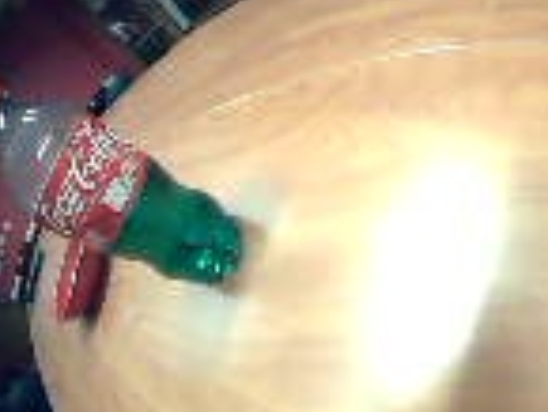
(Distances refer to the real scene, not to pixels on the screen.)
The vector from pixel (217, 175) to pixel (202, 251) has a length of 112 mm.
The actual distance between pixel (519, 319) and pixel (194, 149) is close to 369 mm.
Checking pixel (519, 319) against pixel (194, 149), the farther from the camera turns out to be pixel (194, 149).
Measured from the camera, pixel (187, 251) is 194 mm away.
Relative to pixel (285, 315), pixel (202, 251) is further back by 40 mm.
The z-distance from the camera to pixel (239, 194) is 248 mm.
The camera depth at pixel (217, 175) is 294 mm.
